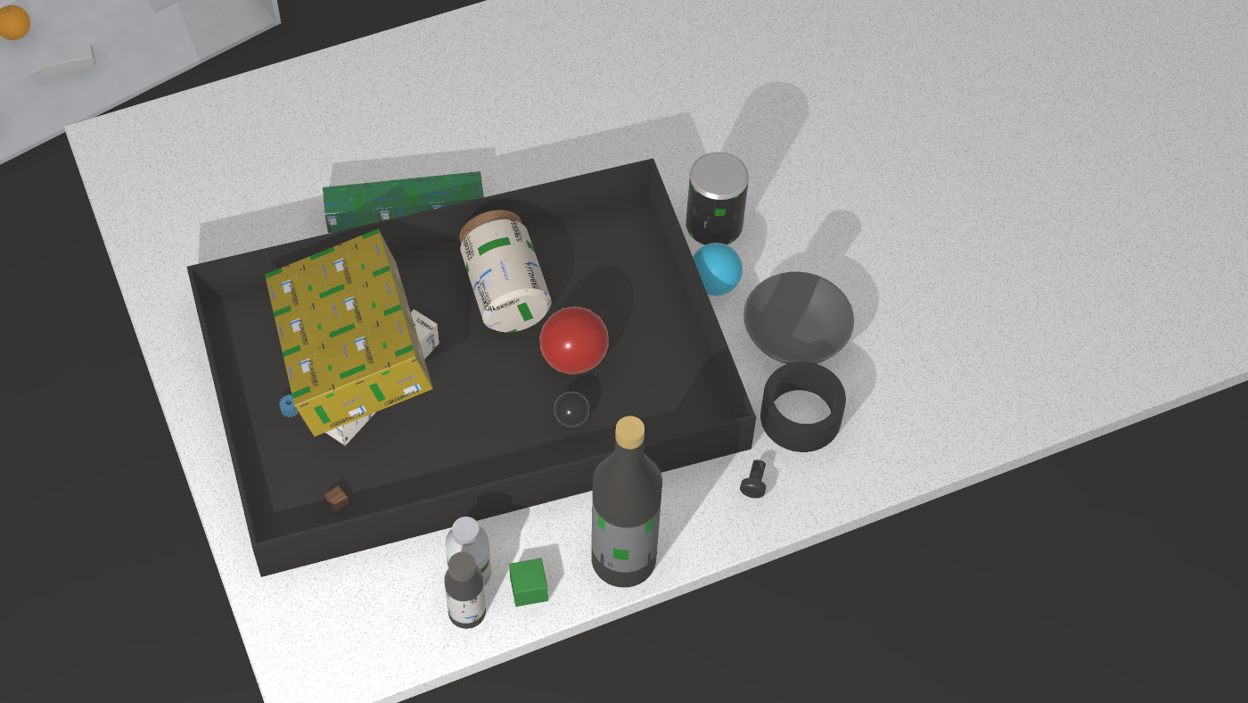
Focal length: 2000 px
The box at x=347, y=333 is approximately 0.16 m in width.
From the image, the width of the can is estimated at 0.07 m.
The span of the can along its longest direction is 0.12 m.
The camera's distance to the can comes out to 2.48 m.
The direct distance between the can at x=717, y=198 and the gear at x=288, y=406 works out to 0.58 m.
